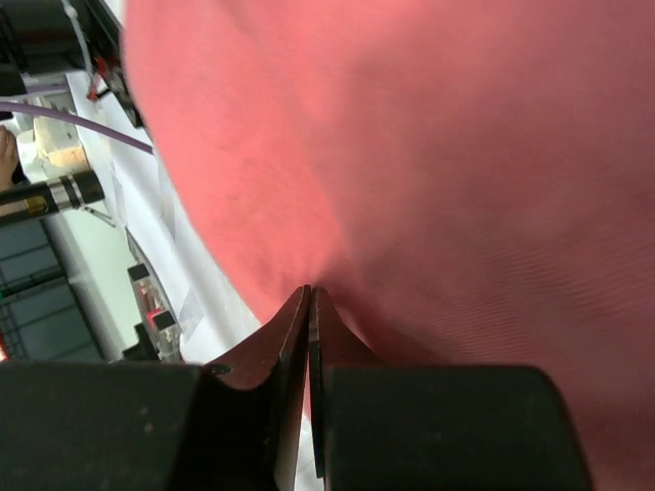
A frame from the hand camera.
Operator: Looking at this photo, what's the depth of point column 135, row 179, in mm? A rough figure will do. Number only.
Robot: 536
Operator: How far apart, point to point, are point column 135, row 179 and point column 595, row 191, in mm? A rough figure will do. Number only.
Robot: 562
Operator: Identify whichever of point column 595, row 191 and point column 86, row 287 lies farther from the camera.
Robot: point column 86, row 287
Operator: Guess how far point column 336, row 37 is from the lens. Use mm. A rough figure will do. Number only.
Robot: 111
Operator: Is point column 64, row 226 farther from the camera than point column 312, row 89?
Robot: yes
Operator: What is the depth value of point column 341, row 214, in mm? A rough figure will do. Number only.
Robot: 134
